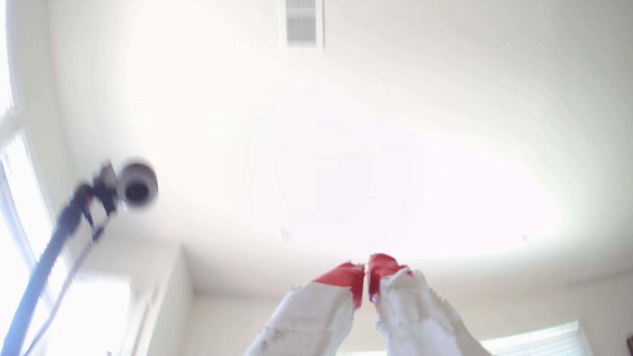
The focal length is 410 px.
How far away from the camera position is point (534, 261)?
1.026 m

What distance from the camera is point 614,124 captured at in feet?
2.704

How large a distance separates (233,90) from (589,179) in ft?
3.085

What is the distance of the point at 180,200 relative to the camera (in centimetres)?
95.2

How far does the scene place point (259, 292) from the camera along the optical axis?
107.2 centimetres

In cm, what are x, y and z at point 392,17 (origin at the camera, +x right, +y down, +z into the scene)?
(12.1, -34.0, 74.6)

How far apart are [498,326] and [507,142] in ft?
1.679

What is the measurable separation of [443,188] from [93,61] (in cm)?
91.6

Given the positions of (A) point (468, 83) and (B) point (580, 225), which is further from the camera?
(B) point (580, 225)

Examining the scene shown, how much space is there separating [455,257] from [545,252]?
29.2 centimetres

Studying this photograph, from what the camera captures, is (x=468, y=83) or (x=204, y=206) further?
(x=204, y=206)

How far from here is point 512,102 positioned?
2.697ft

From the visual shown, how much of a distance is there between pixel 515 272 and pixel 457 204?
316 millimetres

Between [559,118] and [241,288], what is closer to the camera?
[559,118]

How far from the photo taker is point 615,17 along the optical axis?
675 mm

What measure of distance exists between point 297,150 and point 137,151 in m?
0.403

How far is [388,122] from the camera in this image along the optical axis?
2.814 feet

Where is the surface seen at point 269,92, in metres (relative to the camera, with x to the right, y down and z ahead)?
(-0.133, -0.198, 0.830)

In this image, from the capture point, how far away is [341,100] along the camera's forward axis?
837mm

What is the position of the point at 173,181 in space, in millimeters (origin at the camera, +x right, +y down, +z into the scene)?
(-387, -13, 929)

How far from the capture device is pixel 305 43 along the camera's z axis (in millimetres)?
779
